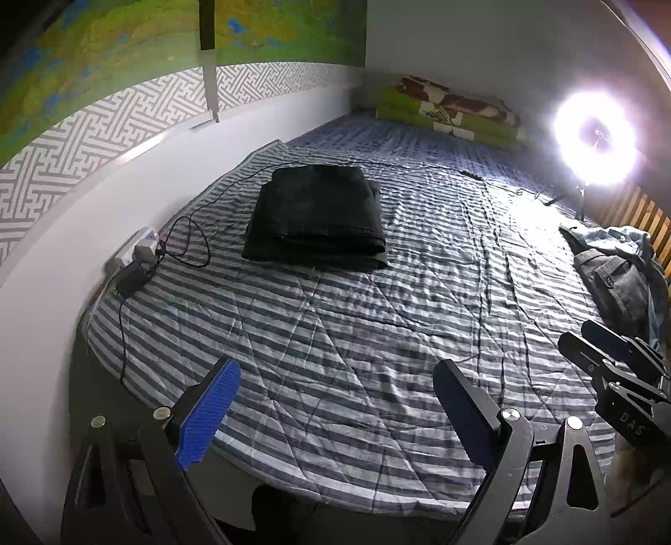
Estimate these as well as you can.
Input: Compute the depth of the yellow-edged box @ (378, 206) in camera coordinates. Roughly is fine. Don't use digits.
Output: no yellow-edged box in view
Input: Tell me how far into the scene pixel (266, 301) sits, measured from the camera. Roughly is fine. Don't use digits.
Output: sixteen inches
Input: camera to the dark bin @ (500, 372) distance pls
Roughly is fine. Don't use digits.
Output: dark bin not visible
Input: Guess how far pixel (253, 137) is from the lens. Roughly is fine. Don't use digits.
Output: thirty-one inches
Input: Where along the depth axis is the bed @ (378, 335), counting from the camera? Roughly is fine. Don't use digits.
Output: fourteen inches
